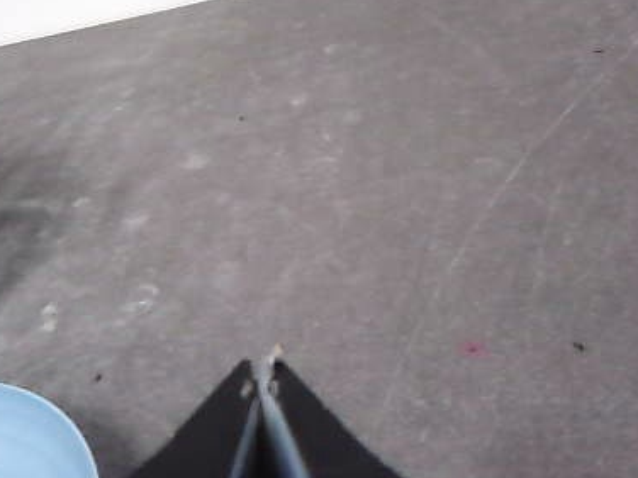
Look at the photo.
Of point (231, 202) and point (100, 336), the more remote from the camera is point (231, 202).
Point (562, 178) appears at a camera distance of 37.0 cm.
The camera sees point (358, 83) at a depth of 50.9 cm.
The distance between the lens and point (209, 331) is 33.7 cm.
Point (294, 88) has a depth from the camera of 52.8 cm.
In the real scene, point (562, 178) and point (294, 88) are separated by 21.9 cm, point to point.
